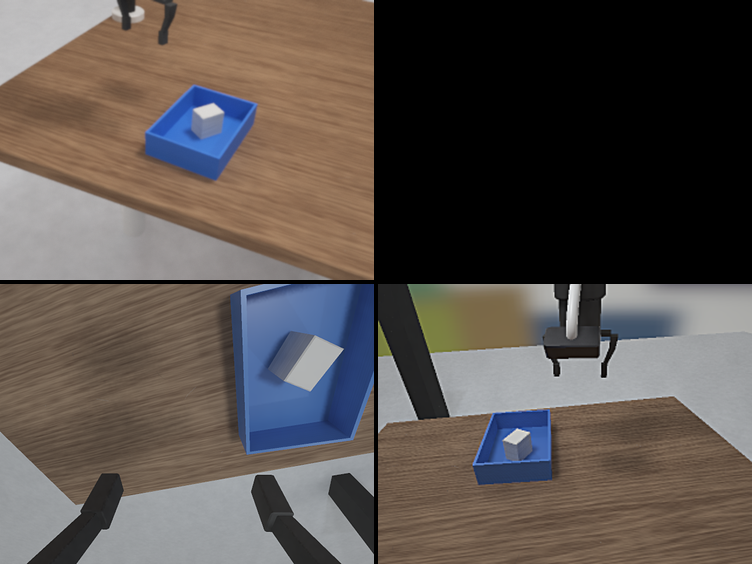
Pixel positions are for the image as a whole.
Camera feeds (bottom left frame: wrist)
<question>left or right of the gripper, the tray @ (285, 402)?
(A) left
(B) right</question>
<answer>(B) right</answer>
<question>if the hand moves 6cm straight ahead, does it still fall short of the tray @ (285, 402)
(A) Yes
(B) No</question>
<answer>(A) Yes</answer>
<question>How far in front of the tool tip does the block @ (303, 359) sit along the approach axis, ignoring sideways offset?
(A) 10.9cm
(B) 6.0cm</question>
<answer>(A) 10.9cm</answer>
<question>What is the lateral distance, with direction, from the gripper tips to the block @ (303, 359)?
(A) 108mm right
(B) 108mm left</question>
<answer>(A) 108mm right</answer>
